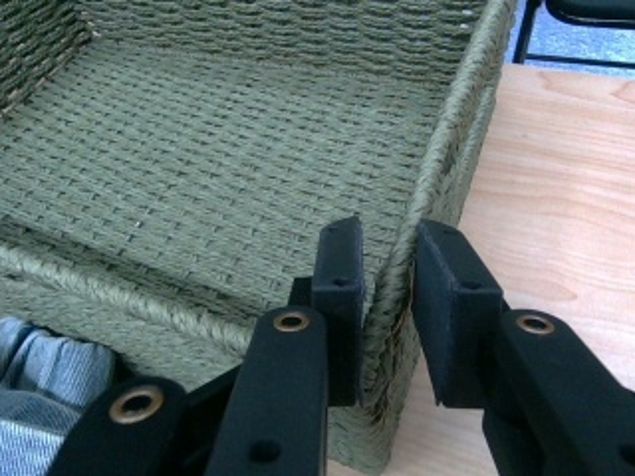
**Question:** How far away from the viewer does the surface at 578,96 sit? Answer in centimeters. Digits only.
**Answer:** 29.2

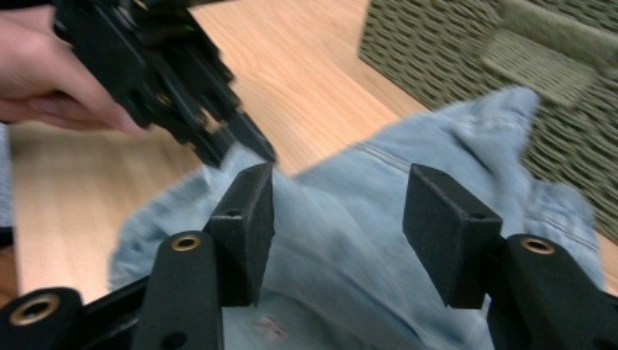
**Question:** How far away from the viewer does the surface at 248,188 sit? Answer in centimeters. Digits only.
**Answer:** 8.8

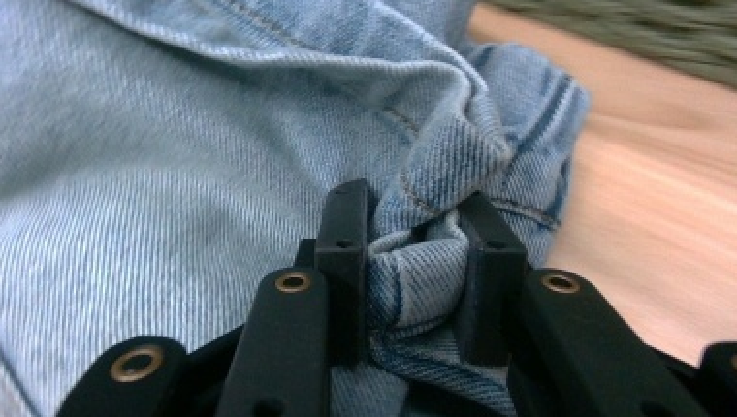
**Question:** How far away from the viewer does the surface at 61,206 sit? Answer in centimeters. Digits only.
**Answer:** 10.1

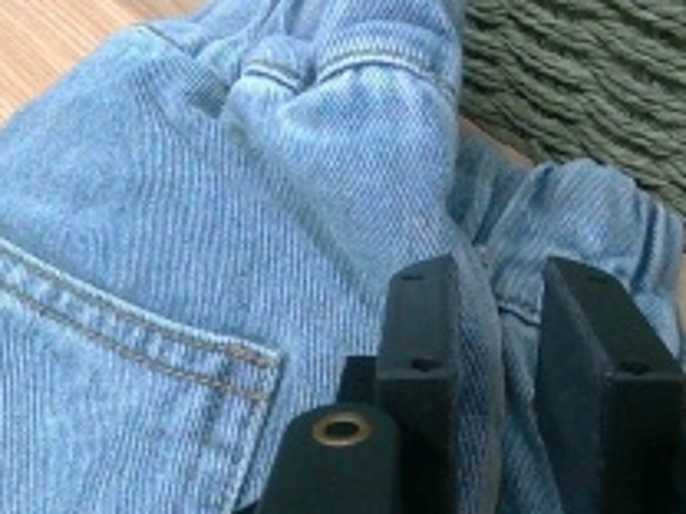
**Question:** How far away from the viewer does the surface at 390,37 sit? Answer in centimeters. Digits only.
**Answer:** 12.1

